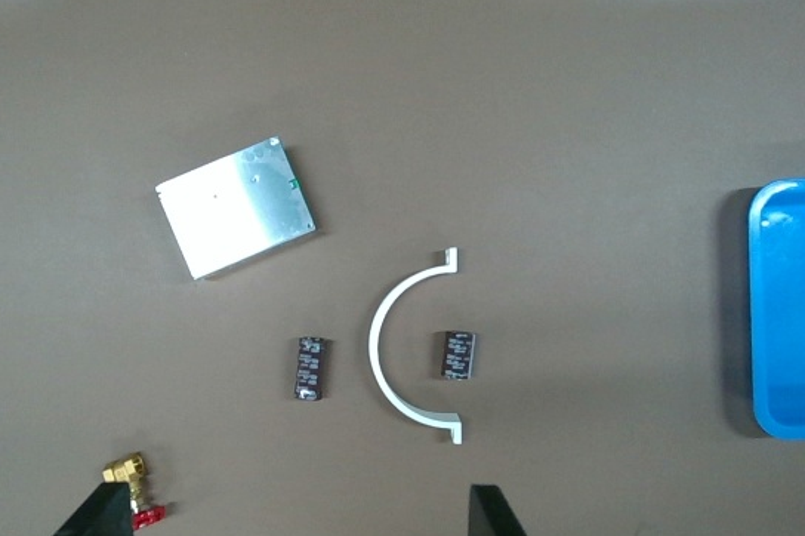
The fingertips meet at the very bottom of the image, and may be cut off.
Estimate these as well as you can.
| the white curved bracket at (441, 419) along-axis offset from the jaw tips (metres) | 0.419 |
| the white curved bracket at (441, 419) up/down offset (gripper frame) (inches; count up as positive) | -3.9 |
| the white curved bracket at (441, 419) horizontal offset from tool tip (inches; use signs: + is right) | +4.6 |
